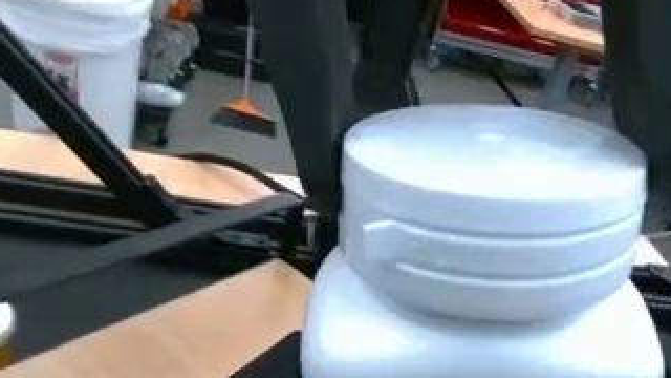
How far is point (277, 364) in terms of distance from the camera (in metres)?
0.090

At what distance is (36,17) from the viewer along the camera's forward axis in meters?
2.047

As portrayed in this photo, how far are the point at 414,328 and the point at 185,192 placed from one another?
1.915ft

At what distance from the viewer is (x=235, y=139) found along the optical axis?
2.795 metres

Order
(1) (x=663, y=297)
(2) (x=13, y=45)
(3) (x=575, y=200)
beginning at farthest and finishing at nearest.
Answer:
1. (1) (x=663, y=297)
2. (2) (x=13, y=45)
3. (3) (x=575, y=200)

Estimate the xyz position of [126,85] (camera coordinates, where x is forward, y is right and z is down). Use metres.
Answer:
(2.255, -0.653, -0.323)

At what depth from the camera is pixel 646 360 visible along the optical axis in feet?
0.261

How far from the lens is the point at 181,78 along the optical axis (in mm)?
2871

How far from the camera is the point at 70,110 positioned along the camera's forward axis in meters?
0.499

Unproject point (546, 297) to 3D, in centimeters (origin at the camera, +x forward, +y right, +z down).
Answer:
(7.7, 2.5, 1.3)

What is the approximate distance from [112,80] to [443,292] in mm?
2252

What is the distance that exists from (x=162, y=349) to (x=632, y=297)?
19.5cm

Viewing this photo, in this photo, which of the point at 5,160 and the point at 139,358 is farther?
the point at 5,160

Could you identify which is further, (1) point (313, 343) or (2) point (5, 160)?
(2) point (5, 160)

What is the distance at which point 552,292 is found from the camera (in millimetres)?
77

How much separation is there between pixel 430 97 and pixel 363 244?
3.739 meters

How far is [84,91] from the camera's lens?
2.180m

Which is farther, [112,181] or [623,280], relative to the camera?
[112,181]

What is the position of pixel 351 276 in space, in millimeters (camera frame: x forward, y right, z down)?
(88, 2, 11)

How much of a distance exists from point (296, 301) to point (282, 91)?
20.3 centimetres

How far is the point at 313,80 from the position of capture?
0.094 m

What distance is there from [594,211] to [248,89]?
10.615ft

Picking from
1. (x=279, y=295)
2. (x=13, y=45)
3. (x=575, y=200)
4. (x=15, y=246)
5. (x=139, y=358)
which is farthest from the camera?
(x=15, y=246)
